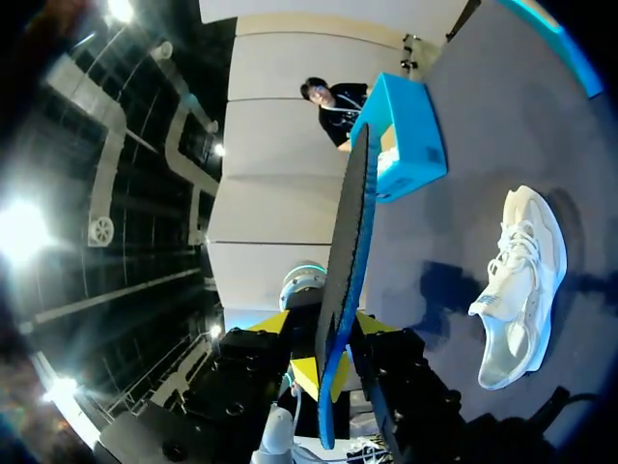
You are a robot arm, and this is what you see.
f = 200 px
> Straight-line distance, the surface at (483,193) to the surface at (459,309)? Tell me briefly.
Just about 25.0 cm.
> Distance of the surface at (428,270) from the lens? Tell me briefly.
Somewhere near 49.0 cm.
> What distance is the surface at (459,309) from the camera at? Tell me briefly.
Depth: 35.3 cm.
